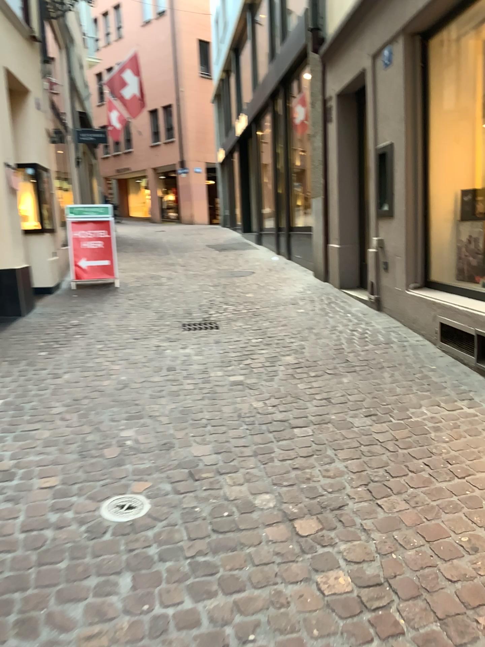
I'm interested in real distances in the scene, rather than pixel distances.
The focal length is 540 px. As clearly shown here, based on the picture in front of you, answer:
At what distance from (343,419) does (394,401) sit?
40 centimetres

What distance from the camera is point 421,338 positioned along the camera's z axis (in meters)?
4.58

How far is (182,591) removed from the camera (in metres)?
1.79

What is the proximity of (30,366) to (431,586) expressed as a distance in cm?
333

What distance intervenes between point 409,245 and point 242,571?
3.51 m

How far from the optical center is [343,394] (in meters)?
3.45

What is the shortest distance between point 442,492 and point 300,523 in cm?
63

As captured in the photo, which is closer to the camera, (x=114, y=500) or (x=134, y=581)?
(x=134, y=581)

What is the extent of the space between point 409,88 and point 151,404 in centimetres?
332

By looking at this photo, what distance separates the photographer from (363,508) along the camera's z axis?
7.32 ft

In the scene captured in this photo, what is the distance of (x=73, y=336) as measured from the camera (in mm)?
4953

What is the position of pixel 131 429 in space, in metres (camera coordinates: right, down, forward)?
(-0.62, 0.64, 3.05)

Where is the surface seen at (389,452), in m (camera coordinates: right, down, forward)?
(0.73, 0.67, 2.66)

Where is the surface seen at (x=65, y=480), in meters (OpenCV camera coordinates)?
(-0.81, 0.76, 2.50)

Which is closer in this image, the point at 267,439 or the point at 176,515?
the point at 176,515

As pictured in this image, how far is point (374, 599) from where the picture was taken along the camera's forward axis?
5.76ft

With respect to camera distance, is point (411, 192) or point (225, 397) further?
point (411, 192)

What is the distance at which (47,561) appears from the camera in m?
1.94

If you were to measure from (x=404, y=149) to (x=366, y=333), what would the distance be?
1.61m

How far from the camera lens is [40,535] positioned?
2.09 metres

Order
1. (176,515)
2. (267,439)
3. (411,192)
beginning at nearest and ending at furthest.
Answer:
(176,515)
(267,439)
(411,192)

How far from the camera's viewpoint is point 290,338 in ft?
15.5

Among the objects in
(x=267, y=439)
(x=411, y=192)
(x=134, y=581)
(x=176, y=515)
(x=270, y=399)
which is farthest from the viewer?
(x=411, y=192)
